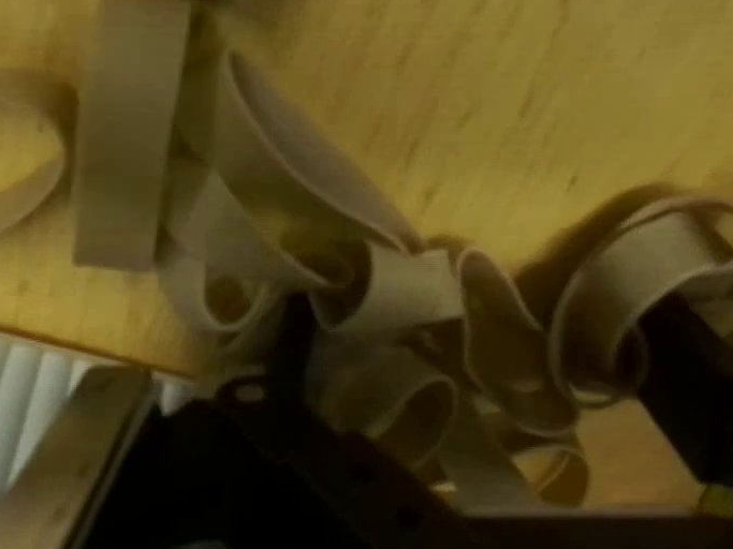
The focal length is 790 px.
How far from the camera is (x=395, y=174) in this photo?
0.470ft

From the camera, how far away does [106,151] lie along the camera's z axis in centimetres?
12.9

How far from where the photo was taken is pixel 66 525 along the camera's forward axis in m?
0.089

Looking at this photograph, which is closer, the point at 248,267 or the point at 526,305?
the point at 248,267

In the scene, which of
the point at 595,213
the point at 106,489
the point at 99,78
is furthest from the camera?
the point at 595,213

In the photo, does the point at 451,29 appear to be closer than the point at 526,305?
Yes

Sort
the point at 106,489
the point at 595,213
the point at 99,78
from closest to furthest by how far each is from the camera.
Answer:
the point at 106,489, the point at 99,78, the point at 595,213

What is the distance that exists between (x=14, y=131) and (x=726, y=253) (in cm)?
12.8

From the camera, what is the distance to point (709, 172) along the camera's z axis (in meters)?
0.149

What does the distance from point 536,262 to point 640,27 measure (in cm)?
4.9

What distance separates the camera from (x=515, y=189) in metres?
0.147

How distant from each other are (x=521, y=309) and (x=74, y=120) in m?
0.089

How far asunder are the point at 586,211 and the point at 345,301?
0.051 metres

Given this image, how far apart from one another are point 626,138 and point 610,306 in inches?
1.21

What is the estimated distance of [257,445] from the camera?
10.6 cm

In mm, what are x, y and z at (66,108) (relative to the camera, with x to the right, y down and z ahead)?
(-50, -28, 130)

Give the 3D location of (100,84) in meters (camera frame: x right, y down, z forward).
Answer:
(-0.043, -0.031, 0.124)

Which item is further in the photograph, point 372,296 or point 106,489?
point 372,296

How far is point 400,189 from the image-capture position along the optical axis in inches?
5.72

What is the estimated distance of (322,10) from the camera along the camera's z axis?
0.125 m

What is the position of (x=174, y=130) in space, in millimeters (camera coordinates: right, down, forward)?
(-32, -24, 130)

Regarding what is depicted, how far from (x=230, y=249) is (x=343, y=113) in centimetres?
3.1

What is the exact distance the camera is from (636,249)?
146 mm
